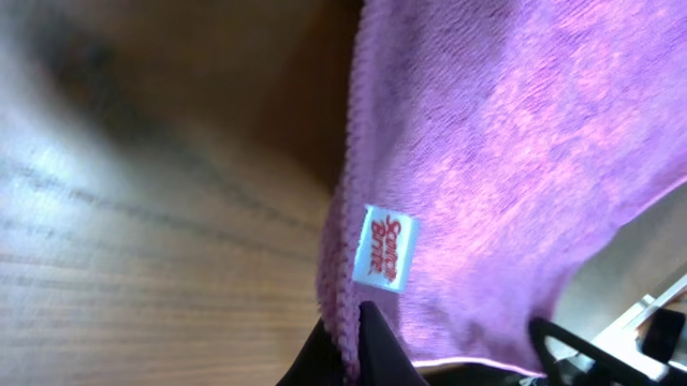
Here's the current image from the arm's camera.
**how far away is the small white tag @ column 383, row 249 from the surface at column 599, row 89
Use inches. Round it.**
About 5 inches apart.

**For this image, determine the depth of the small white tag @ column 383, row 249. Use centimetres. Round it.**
13 centimetres.

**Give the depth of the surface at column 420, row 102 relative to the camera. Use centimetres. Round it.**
It's 11 centimetres away.

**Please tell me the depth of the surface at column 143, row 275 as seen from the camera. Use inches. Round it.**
The depth is 4 inches.

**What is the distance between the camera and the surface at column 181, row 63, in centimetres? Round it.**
It's 7 centimetres away.

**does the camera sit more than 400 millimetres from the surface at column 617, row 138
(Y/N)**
N

